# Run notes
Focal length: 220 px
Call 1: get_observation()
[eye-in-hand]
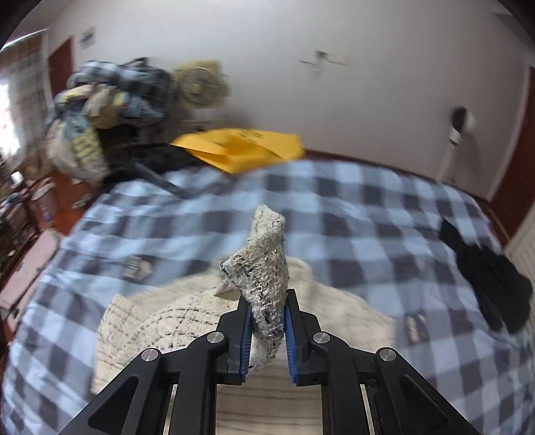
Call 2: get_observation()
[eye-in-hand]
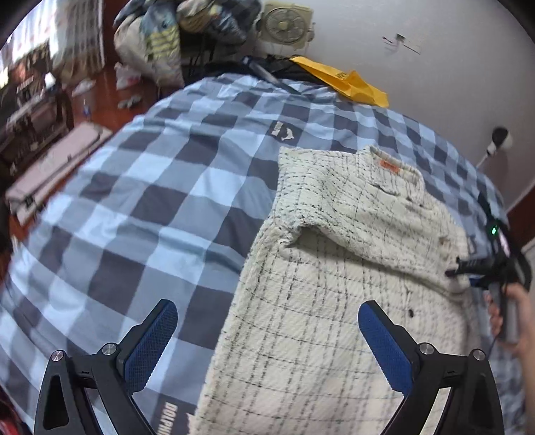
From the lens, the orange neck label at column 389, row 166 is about 0.51 meters away.
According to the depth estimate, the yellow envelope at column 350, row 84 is 0.68 meters from the camera.
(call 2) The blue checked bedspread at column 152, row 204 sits 0.33 meters from the camera.
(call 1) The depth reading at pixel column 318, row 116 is 1.66 meters.
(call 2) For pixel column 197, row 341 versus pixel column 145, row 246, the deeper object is pixel column 145, row 246.
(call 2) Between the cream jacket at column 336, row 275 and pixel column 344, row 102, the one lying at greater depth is pixel column 344, row 102.
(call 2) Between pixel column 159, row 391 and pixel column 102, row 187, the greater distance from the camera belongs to pixel column 102, row 187.
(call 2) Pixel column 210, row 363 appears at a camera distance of 0.21 meters.
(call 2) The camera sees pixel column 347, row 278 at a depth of 0.30 meters.
